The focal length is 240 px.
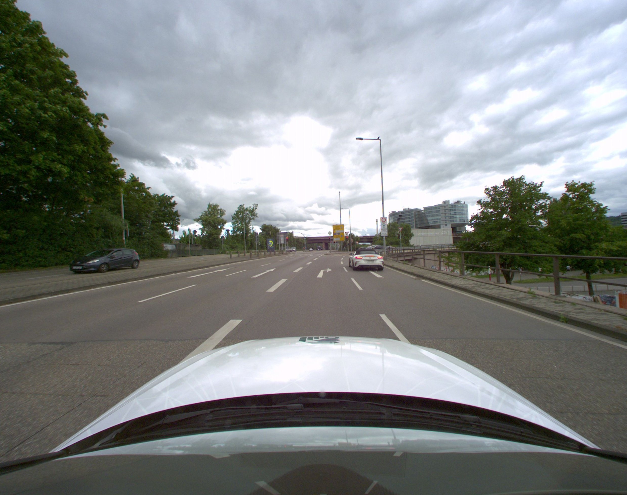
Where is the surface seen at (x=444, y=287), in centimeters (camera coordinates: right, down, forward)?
(472, 141, 880)

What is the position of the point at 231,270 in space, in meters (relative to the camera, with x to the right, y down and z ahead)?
(-5.17, 1.46, 15.52)

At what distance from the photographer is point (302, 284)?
9754 mm

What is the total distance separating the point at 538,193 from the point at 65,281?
35348 mm

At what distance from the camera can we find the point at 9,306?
6.53 metres

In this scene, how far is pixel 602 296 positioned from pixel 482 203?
13054mm

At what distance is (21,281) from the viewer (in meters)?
11.7

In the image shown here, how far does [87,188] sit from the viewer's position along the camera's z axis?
18.9m

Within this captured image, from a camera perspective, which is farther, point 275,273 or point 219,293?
point 275,273

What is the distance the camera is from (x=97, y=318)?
5.40 m

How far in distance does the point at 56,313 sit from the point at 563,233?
3855 cm

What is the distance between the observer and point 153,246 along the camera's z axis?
28.7 meters

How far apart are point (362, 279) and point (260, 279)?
180 inches

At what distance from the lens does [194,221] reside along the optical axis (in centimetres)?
4797

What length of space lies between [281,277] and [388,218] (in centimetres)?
1357

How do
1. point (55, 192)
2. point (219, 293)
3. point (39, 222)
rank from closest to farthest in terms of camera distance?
1. point (219, 293)
2. point (39, 222)
3. point (55, 192)

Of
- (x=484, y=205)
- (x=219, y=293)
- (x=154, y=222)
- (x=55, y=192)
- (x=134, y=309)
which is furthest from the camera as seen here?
(x=154, y=222)

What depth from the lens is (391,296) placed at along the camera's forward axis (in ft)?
23.7

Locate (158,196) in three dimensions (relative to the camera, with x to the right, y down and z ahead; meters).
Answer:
(-20.03, -6.51, 31.71)

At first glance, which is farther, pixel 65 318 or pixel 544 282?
pixel 544 282

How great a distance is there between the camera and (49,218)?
19.6 metres

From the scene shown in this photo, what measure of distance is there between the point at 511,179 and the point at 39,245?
135 ft

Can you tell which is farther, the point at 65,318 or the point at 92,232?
the point at 92,232
